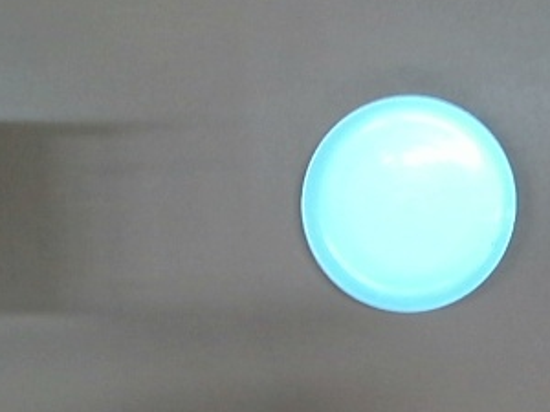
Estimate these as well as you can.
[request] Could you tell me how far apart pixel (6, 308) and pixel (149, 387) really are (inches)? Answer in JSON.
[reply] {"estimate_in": 5.9}
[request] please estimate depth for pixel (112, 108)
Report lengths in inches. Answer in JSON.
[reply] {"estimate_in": 26.0}
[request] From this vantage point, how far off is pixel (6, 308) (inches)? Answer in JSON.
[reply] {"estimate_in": 27.0}
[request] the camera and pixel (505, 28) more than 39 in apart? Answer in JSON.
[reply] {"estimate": false}
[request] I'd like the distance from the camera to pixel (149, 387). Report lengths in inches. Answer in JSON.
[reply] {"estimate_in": 26.2}
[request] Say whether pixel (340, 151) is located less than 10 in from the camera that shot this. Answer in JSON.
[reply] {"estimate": false}
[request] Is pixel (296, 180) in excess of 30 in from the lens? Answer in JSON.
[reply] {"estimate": false}
